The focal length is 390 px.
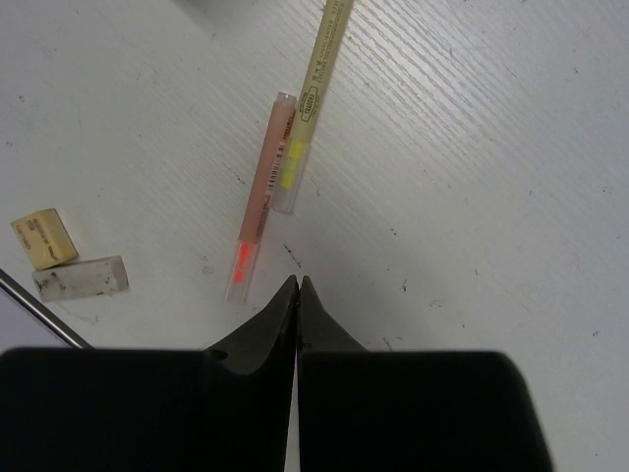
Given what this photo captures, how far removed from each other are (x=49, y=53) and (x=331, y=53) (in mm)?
155

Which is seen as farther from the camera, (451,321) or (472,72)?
(451,321)

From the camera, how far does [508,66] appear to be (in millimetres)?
184

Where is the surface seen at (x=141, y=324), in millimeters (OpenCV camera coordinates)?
(-112, 53, 246)

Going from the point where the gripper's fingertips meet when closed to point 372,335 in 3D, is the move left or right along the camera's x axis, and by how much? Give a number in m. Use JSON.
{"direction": "right", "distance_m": 0.041}

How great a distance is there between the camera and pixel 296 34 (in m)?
0.192

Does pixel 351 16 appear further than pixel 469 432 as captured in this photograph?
Yes

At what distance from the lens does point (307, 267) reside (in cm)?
22.3

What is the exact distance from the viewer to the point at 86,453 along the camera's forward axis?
29 millimetres

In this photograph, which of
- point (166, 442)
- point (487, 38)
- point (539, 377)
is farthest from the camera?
point (539, 377)

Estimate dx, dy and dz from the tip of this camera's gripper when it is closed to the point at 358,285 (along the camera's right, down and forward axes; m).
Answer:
(0.031, 0.009, 0.072)

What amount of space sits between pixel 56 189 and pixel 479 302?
0.256 meters

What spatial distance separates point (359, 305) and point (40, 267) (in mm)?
192

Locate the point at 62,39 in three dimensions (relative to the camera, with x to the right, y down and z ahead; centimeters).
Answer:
(-13.6, -10.9, 20.5)

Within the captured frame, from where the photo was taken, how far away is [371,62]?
19.1cm

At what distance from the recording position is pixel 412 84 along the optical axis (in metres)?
0.191

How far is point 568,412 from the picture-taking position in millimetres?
227

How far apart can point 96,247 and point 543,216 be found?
0.257 meters

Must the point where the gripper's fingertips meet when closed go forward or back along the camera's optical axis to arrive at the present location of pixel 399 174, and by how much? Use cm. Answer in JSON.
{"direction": "forward", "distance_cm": 5.4}

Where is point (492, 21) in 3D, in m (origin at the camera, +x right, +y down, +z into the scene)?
(0.084, -0.104, 0.180)

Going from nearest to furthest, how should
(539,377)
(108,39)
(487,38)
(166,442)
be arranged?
(166,442), (487,38), (108,39), (539,377)

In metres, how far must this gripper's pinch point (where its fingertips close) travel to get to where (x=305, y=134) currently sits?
0.085

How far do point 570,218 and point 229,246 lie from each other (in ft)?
0.609

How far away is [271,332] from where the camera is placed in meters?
0.092

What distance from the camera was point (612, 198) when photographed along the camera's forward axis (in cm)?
19.4

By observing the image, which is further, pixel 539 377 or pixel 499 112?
pixel 539 377

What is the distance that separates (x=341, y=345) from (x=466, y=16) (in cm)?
17.5
